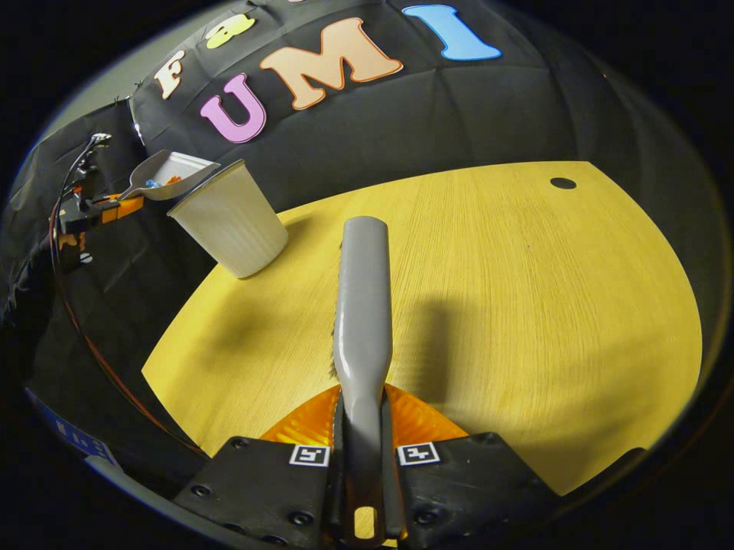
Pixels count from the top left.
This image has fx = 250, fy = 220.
The spot at (449, 349) or the spot at (464, 275): which one is farther away from the camera? -> spot at (464, 275)
Let me know the depth of the spot at (526, 251). Answer in cm. Digits only. -> 25.2
What's the z-distance of the spot at (475, 415) from the camera (cm)? Digits only. -> 14.6
